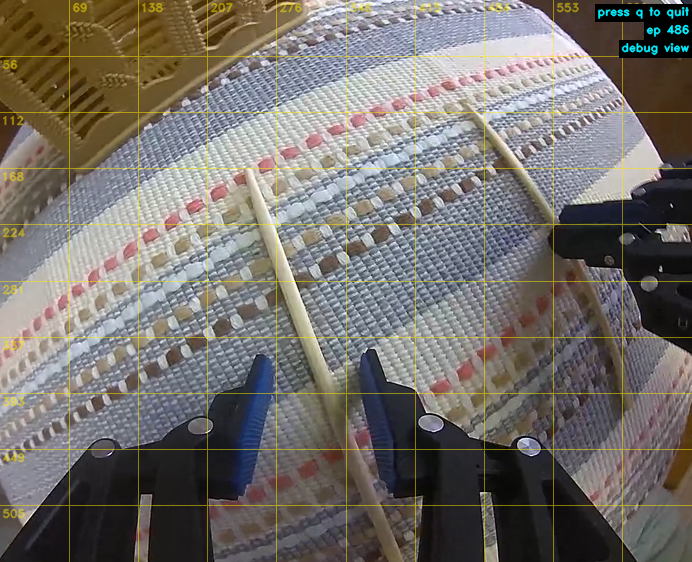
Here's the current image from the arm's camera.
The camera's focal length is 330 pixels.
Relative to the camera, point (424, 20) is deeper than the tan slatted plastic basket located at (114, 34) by 0.090 meters.
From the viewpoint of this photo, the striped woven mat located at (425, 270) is 0.140 meters away.
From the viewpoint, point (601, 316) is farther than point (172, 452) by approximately 0.082 meters.
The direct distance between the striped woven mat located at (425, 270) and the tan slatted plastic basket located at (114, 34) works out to 0.181 meters.
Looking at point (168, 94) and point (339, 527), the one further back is point (168, 94).
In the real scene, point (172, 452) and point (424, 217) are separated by 0.132 meters, point to point.
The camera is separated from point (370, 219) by 0.143 meters.
